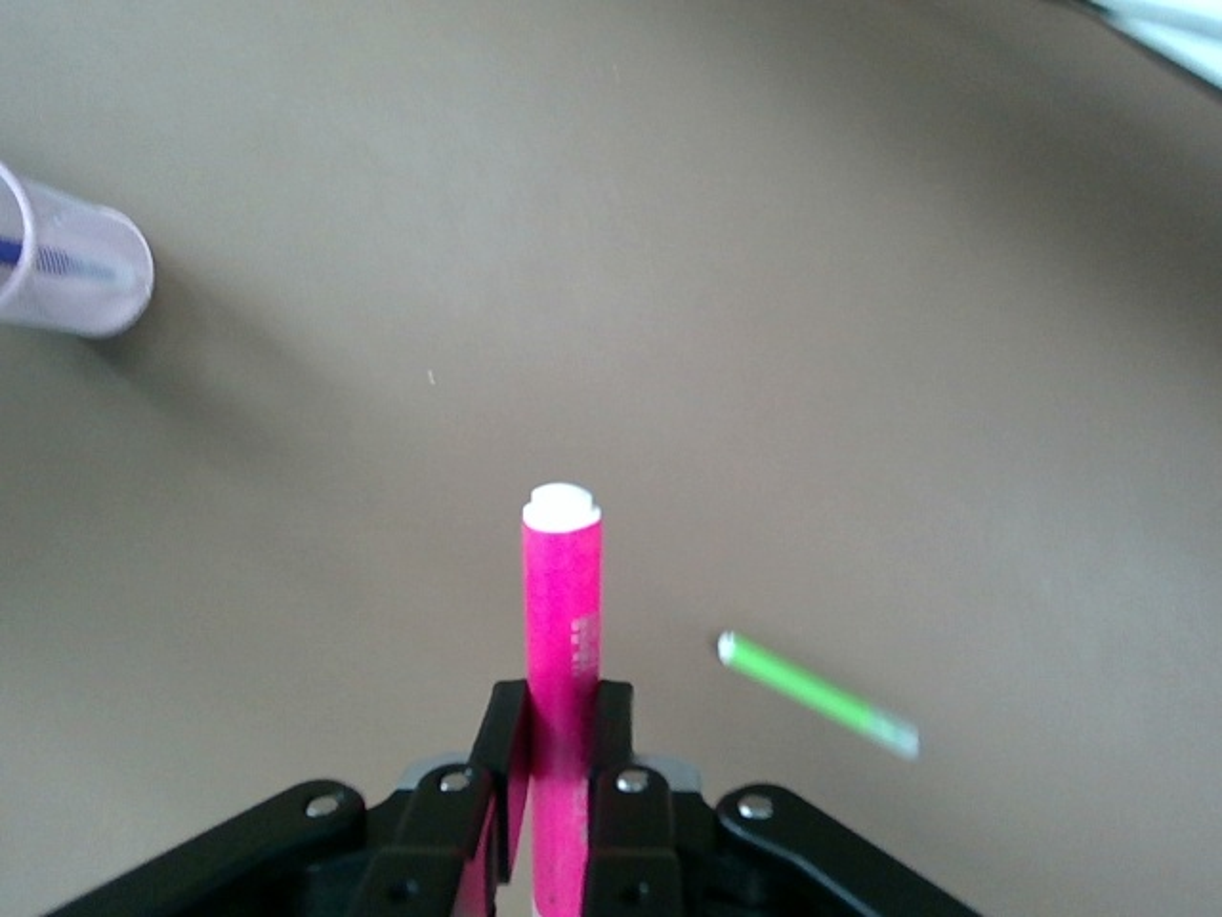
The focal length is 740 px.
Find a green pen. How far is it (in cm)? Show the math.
Position in the image: (739, 654)
Opposite edges: (718, 642), (920, 748)
Size in the image = sqrt((920 - 718)^2 + (748 - 642)^2) = 228 px
Actual size ≈ 14.1 cm
Depth = focal length * actual size / size in the image = 740 * 14.1 / 228 = 45.8 cm
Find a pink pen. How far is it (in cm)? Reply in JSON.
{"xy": [562, 520], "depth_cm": 13.0}
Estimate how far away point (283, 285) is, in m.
0.47
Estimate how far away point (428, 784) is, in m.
0.12
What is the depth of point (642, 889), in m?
0.09
